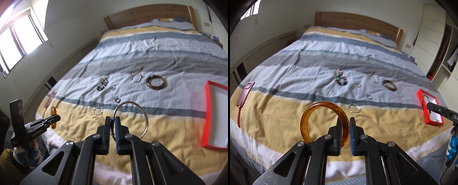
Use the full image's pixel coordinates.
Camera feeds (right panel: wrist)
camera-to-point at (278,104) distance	22 centimeters
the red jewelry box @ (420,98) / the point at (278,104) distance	64 centimeters
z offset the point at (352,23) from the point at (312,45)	60 centimeters
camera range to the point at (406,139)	20 centimeters
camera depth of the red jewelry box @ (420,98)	35 centimeters
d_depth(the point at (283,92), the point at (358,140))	18 centimeters
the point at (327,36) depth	94 centimeters
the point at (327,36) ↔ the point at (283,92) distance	103 centimeters
